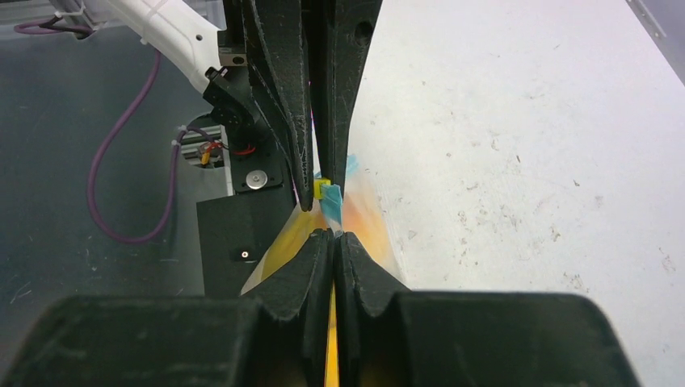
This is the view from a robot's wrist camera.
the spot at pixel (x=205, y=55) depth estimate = 39 centimetres
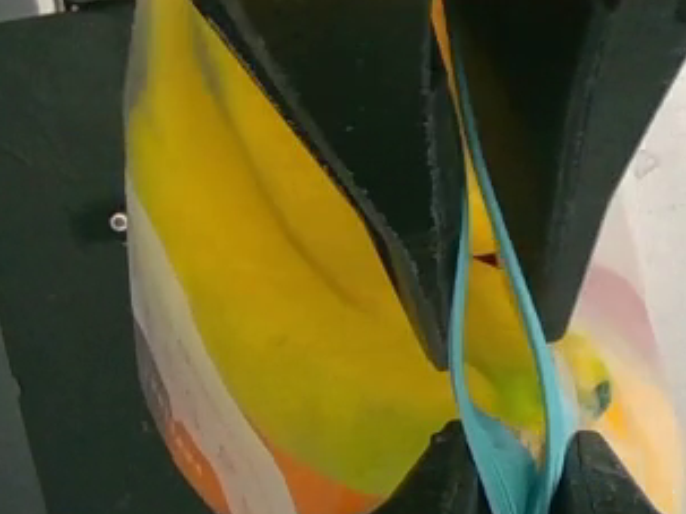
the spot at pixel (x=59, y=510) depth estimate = 44 centimetres
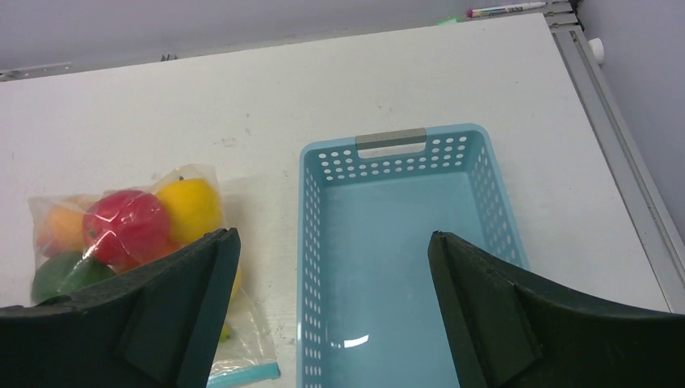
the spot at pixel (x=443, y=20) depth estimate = 62 centimetres
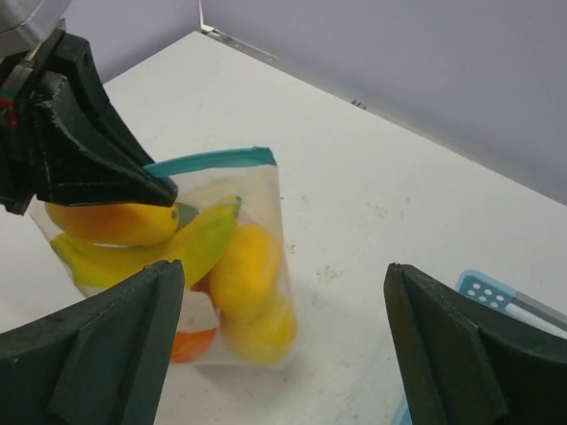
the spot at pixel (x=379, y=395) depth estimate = 49 centimetres
